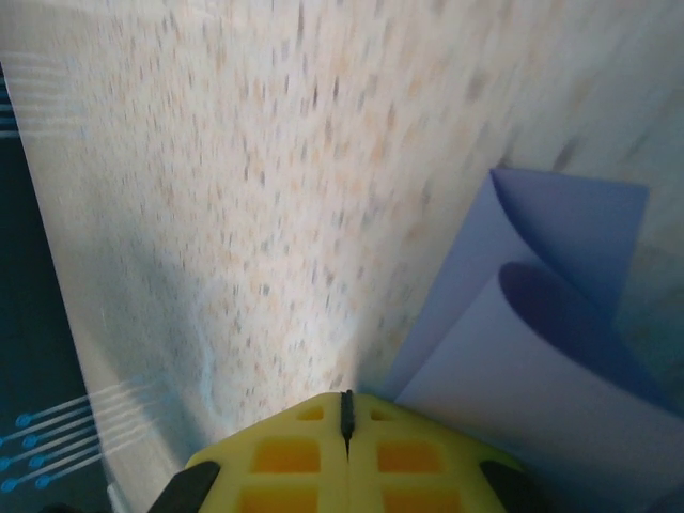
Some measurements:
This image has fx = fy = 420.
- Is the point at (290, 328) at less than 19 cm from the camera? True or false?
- true
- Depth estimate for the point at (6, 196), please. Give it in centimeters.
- approx. 59.0 cm
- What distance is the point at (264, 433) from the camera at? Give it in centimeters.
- approx. 7.2 cm
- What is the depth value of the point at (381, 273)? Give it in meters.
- approx. 0.080 m
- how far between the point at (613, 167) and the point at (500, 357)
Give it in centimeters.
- approx. 3.0 cm
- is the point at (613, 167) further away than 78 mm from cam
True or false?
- false
